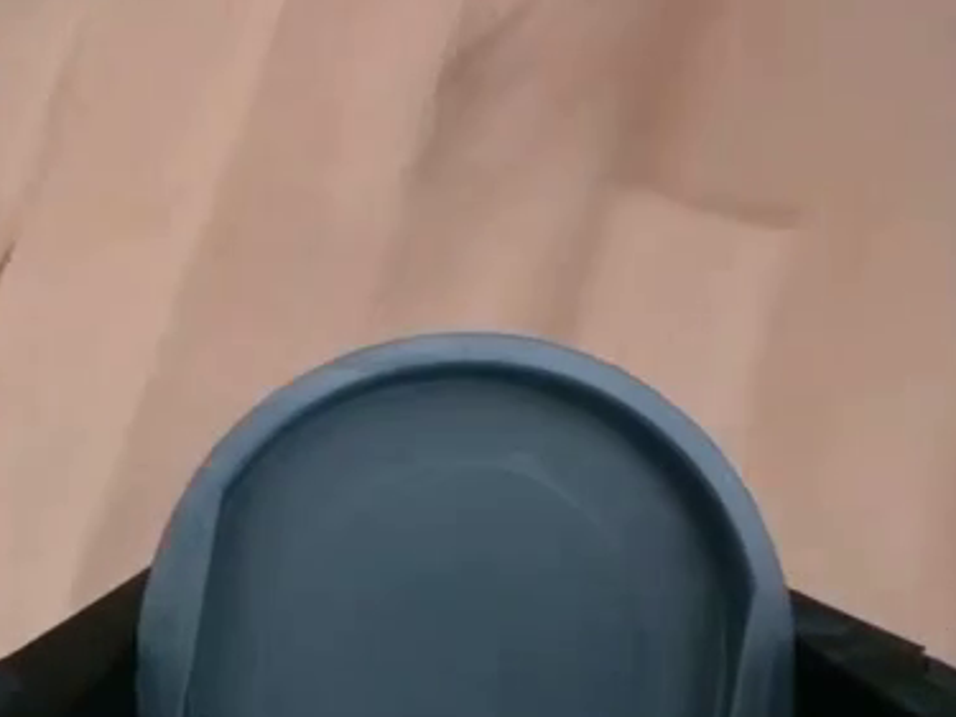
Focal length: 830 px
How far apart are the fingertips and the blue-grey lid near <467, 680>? ~1.1 inches
